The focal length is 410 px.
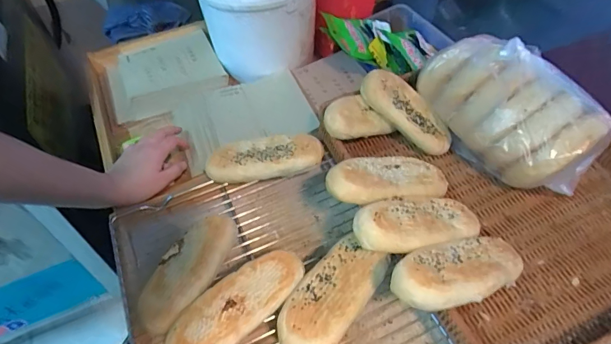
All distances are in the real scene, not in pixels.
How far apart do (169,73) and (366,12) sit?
39.4 cm

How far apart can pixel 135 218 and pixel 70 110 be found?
129.9cm

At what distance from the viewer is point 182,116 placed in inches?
28.34

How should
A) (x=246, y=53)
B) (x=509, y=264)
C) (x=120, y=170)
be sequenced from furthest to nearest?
(x=246, y=53), (x=120, y=170), (x=509, y=264)

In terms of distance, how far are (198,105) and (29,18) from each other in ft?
3.998

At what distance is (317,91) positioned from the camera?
73.6cm

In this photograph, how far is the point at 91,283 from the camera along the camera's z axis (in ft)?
3.844

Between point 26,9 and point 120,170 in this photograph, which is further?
point 26,9

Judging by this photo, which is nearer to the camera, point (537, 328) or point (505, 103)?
point (537, 328)

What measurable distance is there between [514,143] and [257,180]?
1.042 ft

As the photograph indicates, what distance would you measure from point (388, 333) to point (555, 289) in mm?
184

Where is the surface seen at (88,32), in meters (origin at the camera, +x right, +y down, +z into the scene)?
(-0.867, -0.558, 1.650)

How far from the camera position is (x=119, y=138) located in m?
0.702

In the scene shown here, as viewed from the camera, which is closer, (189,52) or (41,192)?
(41,192)

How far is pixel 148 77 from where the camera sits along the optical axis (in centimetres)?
77.6

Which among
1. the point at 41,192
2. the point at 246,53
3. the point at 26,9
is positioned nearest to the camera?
the point at 41,192

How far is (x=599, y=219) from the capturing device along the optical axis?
19.05 inches

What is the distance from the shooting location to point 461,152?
21.69 inches

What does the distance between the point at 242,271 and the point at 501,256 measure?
26.9cm

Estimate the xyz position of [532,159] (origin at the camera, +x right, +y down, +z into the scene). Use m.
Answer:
(0.247, -0.014, 0.451)

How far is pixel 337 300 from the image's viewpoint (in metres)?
0.422

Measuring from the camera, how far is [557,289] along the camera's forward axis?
44.0 centimetres

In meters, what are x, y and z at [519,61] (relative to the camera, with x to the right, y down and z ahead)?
(0.249, -0.128, 0.479)
